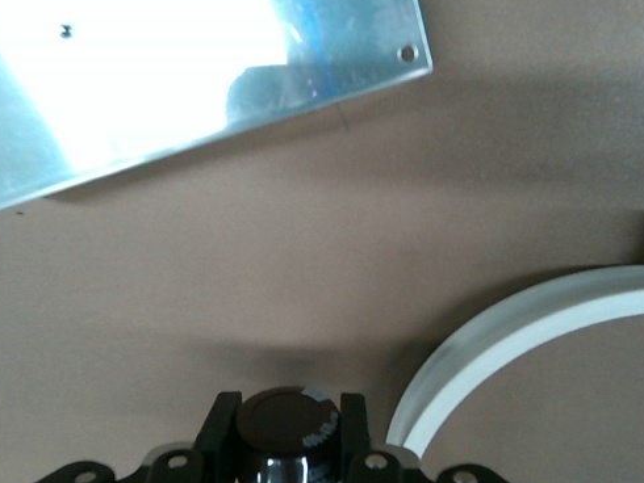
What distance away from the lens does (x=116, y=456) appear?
198mm

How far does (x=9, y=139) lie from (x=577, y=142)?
158 mm

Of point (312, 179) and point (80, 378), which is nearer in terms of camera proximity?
point (312, 179)

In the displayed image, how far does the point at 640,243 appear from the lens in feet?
0.528

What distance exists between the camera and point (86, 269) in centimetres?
17.7

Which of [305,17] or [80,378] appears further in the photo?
[80,378]

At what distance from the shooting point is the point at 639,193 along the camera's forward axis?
15.7 cm

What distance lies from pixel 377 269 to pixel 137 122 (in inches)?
3.44

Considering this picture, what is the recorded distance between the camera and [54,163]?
128mm

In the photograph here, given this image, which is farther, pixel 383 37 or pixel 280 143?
pixel 280 143

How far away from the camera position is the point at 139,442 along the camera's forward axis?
7.69 inches

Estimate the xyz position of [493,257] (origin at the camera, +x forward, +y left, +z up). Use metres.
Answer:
(0.166, -0.056, -0.005)

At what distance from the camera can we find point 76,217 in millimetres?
172

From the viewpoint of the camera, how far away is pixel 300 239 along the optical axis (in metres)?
0.169

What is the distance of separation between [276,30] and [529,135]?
0.085 m

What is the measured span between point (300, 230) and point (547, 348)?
0.306ft

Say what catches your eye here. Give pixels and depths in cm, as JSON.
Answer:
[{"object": "electrolytic capacitor", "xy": [288, 420], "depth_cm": 14.0}, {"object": "silver plate", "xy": [159, 45], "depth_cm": 11.8}, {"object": "white curved bracket", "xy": [514, 323], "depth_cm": 15.5}]

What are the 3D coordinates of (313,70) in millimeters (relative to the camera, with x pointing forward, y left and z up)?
(117, 2, 39)
